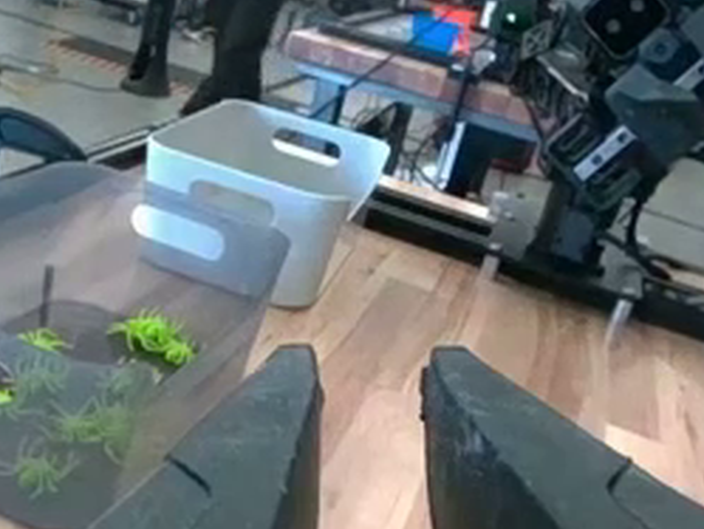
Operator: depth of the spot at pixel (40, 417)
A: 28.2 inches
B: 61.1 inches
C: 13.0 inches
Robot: C
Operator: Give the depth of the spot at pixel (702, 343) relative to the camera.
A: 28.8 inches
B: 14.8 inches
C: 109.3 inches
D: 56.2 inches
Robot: A
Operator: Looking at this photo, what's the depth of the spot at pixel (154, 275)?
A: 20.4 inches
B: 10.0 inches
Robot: A
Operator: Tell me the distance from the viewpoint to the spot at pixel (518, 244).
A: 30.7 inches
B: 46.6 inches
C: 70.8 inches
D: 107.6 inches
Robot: A
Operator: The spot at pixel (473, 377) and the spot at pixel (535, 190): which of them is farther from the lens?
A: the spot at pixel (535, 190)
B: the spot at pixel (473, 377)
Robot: A
